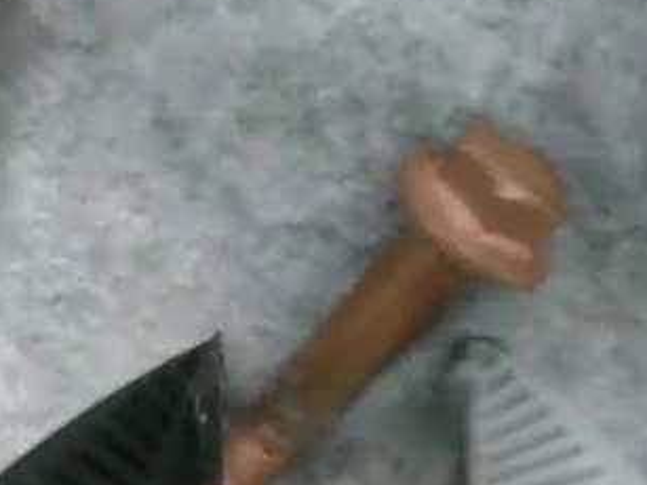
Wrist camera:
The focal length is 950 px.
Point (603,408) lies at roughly one hundred eleven millimetres from the camera.
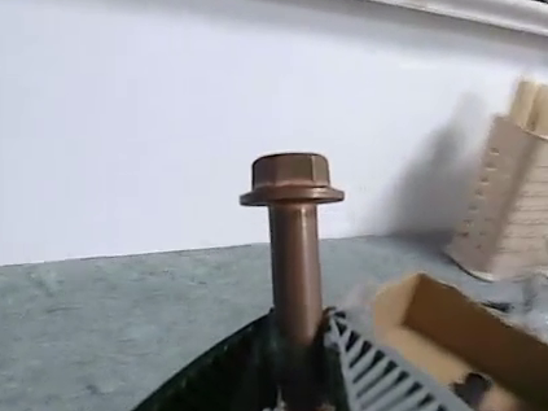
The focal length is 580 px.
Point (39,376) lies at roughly three hundred fifty-five millimetres from the camera.
